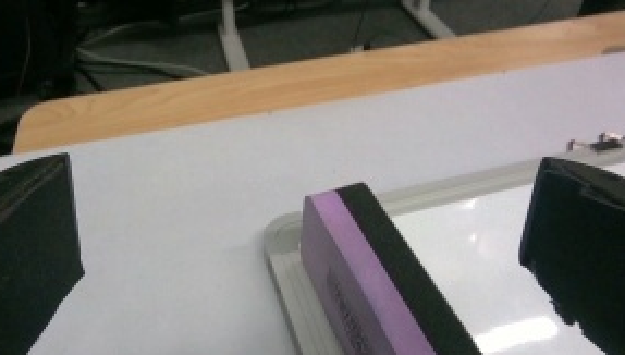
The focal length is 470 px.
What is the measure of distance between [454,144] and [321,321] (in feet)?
0.55

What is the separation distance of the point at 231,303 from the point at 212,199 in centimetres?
7.4

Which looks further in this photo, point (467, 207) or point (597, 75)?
point (597, 75)

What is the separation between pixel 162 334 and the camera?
222 mm

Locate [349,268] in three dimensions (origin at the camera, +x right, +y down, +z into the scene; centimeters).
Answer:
(1.3, 3.4, 18.4)

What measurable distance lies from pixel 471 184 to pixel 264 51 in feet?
5.07

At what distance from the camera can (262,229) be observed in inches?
10.70

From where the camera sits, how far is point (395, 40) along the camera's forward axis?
181.4 cm

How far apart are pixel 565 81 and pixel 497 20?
1768 millimetres

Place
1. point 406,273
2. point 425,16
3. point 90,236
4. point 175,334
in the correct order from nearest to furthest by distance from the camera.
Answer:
point 406,273, point 175,334, point 90,236, point 425,16

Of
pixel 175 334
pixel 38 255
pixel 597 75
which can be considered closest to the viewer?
pixel 38 255

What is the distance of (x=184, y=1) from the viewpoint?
2009 mm

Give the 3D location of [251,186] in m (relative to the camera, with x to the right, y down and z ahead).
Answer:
(-0.039, 0.005, 0.296)

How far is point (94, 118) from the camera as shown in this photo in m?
0.37

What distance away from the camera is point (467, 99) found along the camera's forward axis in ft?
1.23

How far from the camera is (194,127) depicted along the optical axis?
0.34 meters

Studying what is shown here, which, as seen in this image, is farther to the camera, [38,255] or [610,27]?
[610,27]

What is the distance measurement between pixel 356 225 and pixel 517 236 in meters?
0.11

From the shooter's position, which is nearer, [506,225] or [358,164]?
[506,225]

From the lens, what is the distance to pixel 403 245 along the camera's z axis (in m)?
0.19

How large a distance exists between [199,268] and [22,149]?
0.678ft

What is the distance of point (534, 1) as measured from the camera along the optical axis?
2.13 m

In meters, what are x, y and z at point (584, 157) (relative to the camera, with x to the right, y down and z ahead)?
(0.166, -0.013, 0.311)
